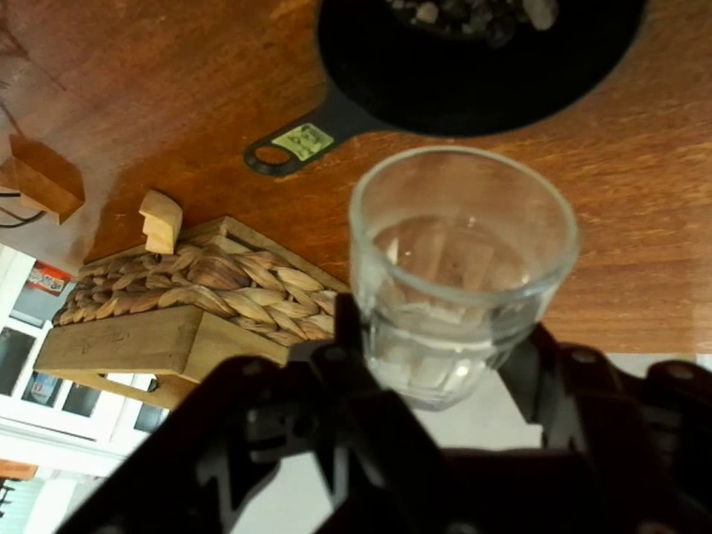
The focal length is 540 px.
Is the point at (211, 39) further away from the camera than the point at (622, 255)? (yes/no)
no

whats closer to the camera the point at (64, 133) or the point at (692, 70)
the point at (692, 70)

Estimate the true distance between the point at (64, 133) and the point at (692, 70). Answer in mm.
326 millimetres

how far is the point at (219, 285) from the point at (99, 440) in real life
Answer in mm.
1714 millimetres

